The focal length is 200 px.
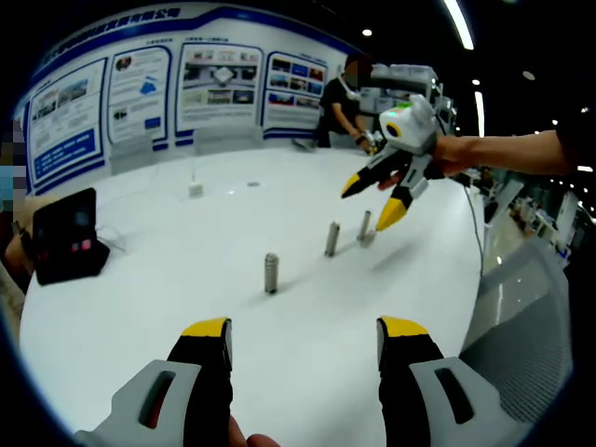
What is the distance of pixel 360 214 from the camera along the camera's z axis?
1.476ft

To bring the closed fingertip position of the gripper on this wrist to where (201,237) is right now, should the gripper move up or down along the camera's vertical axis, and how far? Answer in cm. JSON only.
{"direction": "up", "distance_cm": 4.2}

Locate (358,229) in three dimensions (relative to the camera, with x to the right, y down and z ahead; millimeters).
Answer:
(115, 3, 389)

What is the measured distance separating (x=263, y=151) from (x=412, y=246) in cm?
95.2

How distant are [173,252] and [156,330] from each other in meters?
0.142

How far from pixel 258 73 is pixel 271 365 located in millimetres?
2479

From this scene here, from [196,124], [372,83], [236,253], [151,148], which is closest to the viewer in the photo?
[236,253]

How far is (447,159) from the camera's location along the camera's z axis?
0.234m

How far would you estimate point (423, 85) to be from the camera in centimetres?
156.7

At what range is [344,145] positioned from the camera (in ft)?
5.123

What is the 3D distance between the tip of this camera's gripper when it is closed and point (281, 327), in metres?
0.094

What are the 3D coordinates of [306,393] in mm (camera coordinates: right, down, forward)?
(5, 147, 131)

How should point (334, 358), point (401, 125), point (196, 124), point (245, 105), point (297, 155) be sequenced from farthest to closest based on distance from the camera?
point (245, 105)
point (196, 124)
point (297, 155)
point (401, 125)
point (334, 358)

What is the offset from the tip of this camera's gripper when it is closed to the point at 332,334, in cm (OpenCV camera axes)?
(3.1, 5.6, 7.4)

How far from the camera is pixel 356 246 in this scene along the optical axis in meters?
0.337

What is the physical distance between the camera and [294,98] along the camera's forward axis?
2.143 m

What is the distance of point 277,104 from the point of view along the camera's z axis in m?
2.068

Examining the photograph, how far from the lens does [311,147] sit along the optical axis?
3.698ft

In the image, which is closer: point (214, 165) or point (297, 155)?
point (214, 165)

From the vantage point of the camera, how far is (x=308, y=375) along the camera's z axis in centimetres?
14.7

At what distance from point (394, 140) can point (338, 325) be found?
0.865ft

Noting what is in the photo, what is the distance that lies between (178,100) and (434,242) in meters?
2.232

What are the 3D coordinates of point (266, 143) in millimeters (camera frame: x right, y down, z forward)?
(-426, -1046, 2272)

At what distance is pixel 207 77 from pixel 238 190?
1872 mm

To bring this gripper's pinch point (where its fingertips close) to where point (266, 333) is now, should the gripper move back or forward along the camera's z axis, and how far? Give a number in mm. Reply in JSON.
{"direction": "forward", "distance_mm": 68}

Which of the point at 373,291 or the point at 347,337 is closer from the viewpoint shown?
the point at 347,337

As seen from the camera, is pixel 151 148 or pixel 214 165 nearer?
pixel 214 165
